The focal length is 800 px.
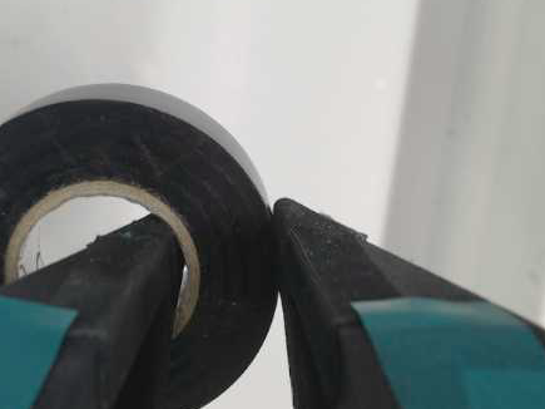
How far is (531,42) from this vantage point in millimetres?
196

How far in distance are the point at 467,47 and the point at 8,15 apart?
123mm

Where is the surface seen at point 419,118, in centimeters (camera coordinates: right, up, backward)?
(3.9, 2.3, -21.7)

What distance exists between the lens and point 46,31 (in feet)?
0.693

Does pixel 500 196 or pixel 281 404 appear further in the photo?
pixel 281 404

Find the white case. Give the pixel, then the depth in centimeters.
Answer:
(207, 15), 21.1 centimeters

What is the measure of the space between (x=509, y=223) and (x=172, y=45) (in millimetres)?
98

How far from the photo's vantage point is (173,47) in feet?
0.697

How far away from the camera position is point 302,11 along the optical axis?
212 millimetres

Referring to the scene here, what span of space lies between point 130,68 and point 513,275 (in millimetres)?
129

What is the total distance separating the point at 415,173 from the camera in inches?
8.64

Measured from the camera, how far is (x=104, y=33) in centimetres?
21.2

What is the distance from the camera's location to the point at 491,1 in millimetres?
209

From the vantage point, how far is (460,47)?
0.701ft

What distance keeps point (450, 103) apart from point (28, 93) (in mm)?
114

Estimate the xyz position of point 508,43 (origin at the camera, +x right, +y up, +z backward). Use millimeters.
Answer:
(59, 40, -204)
